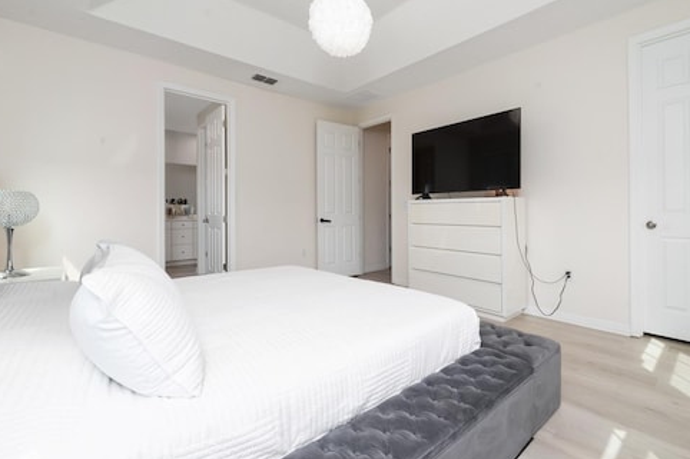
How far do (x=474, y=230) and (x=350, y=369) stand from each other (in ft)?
8.47

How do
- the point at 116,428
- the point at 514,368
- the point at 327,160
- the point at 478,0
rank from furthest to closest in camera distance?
the point at 327,160 → the point at 478,0 → the point at 514,368 → the point at 116,428

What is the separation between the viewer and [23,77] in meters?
3.14

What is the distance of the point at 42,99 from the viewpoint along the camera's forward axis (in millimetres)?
3202

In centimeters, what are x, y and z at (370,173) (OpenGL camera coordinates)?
(43, 88, -566)

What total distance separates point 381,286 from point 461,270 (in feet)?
5.72

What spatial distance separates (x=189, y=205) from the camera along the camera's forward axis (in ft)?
25.2

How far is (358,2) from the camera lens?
2.25m

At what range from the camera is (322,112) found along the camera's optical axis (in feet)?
16.5

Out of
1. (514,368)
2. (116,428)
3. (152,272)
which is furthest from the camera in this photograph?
(514,368)

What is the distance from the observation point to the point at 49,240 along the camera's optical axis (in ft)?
10.6

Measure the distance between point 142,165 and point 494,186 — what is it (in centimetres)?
341

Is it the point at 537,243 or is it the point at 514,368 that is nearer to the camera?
the point at 514,368

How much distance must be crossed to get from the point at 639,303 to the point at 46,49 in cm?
529

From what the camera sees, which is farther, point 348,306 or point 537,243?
point 537,243

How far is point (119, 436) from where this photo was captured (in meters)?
0.74

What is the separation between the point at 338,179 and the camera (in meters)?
5.09

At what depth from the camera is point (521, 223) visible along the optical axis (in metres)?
3.29

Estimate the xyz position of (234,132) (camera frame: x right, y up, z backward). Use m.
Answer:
(-1.25, 1.12, -4.21)

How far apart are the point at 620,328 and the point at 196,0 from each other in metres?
4.57

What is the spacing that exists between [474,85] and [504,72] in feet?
1.12

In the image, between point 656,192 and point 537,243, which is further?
point 537,243

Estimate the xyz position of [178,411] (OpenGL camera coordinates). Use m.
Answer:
(-0.37, -0.41, -0.83)
